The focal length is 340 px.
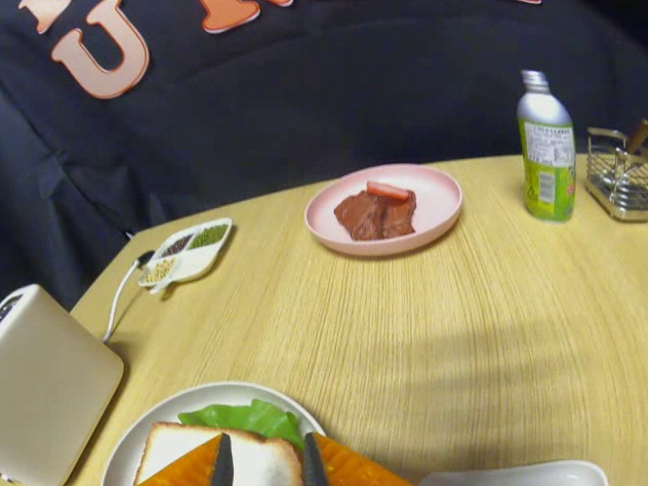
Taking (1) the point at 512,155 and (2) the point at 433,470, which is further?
(1) the point at 512,155

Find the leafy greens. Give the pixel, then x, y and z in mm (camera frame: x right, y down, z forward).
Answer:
(247, 416), at (-56, 153, 222)

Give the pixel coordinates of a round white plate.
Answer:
(133, 457)

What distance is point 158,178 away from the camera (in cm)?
88.7

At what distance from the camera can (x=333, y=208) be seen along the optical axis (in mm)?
497

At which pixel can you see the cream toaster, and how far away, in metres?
(24, 387), 0.186 metres

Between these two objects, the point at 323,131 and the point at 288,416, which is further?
the point at 323,131

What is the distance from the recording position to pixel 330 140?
658 millimetres

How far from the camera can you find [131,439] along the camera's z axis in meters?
0.20

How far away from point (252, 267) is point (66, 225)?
0.83 meters

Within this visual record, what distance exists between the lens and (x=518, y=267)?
0.965 ft

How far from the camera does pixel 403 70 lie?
0.52 meters

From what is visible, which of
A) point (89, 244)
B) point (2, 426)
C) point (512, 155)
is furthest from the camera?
point (89, 244)

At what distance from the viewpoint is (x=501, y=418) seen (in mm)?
179

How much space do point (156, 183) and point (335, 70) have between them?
64.6cm

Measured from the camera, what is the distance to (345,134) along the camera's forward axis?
641mm

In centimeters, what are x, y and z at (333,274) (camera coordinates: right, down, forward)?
(1.1, 4.0, 37.7)

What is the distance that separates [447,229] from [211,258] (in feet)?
1.07

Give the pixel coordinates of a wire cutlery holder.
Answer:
[621, 176]

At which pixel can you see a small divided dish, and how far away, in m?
(186,250), 0.525 m

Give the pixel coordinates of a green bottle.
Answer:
(545, 151)

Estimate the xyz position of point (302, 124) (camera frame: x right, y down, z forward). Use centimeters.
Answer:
(-3.3, -27.9, 64.9)

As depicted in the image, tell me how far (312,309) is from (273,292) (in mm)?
67
